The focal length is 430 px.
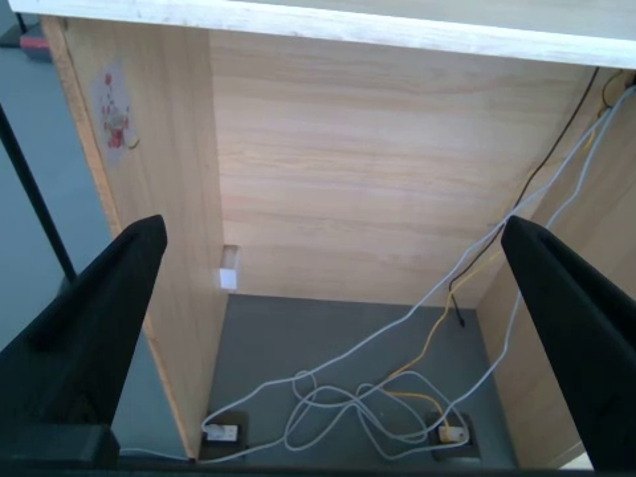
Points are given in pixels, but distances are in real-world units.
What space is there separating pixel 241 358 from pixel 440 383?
1.614 feet

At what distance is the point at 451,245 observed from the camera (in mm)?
1091

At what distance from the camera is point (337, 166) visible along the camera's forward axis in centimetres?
92.4

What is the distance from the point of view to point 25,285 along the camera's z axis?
3.742 ft

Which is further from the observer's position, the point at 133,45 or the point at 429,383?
the point at 429,383

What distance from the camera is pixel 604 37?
0.28 m

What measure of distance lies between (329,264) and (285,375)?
29.2 centimetres

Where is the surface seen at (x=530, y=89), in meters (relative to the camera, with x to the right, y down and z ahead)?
(0.379, -0.265, 0.815)

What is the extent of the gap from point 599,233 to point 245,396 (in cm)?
80.0

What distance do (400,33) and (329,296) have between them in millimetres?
991

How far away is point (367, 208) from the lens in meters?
1.01

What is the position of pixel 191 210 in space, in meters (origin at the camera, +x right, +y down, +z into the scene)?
(-0.198, -0.043, 0.701)

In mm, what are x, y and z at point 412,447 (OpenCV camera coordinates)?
(214, 472, 1010)

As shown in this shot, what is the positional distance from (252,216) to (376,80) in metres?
0.41

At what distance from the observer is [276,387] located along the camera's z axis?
1056 mm

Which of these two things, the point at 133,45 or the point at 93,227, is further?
the point at 93,227

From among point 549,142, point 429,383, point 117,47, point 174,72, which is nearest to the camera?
point 117,47

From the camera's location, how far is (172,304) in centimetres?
63.2

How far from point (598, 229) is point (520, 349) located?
34.5cm

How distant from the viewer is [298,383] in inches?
42.06

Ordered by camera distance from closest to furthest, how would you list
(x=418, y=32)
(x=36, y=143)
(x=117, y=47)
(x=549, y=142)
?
1. (x=418, y=32)
2. (x=117, y=47)
3. (x=549, y=142)
4. (x=36, y=143)

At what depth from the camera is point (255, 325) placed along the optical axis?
115.2cm

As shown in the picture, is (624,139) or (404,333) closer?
(624,139)
